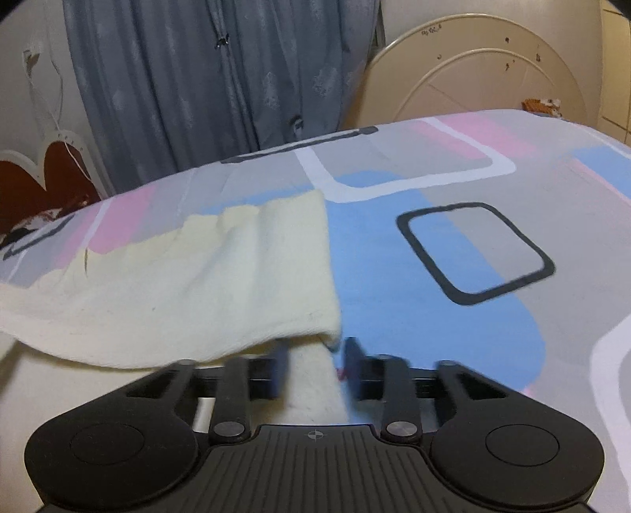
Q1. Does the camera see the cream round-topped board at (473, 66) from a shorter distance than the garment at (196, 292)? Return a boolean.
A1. false

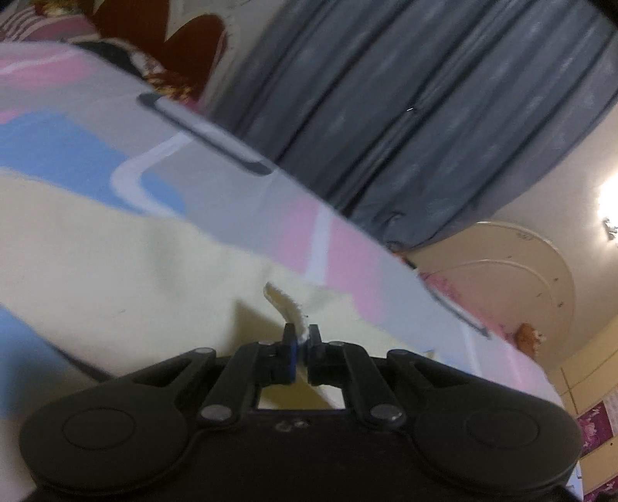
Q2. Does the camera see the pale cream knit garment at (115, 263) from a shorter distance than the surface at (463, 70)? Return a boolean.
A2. true

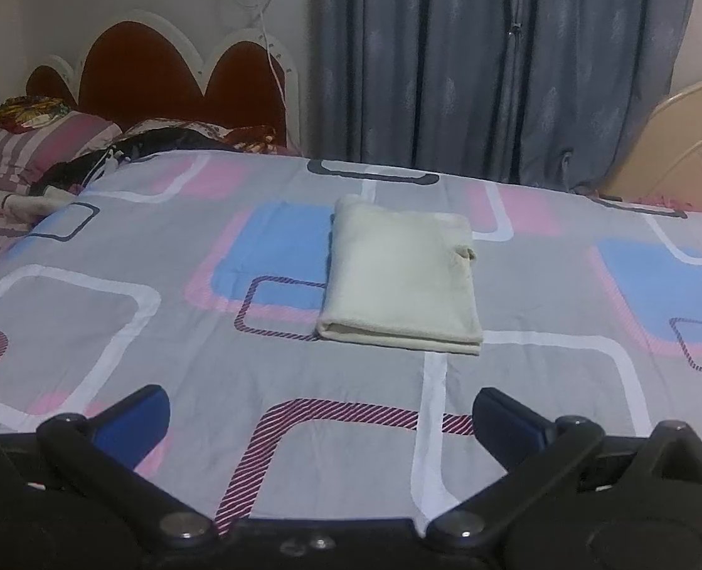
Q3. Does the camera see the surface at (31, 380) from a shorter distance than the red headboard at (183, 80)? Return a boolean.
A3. true

